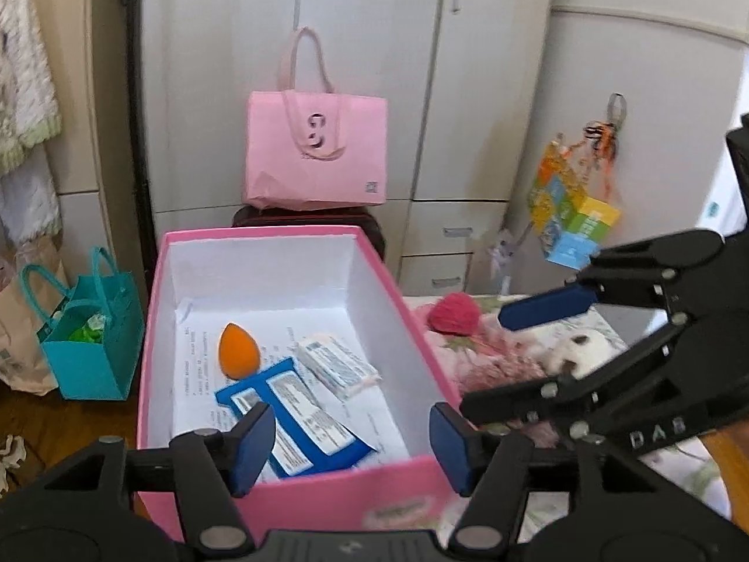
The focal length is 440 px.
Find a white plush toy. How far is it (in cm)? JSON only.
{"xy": [582, 351], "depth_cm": 40.4}
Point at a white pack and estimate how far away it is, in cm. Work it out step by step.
Pixel: (339, 367)
Edge pixels: (320, 381), (350, 350)
Apparent size = sqrt((350 - 320)^2 + (381 - 350)^2) = 43 px
Actual size ≈ 4.2 cm
Depth = focal length * actual size / apparent size = 440 * 4.2 / 43 = 43.0 cm
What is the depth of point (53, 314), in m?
0.929
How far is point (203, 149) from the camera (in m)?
0.964
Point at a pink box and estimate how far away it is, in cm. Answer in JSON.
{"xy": [284, 498], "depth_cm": 22.6}
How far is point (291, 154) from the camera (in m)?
0.918
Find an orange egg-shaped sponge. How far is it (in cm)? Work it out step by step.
Pixel: (237, 350)
Edge pixels: (223, 329), (249, 375)
Apparent size = sqrt((249 - 223)^2 + (375 - 329)^2) = 53 px
Actual size ≈ 4.9 cm
Depth = focal length * actual size / apparent size = 440 * 4.9 / 53 = 40.7 cm
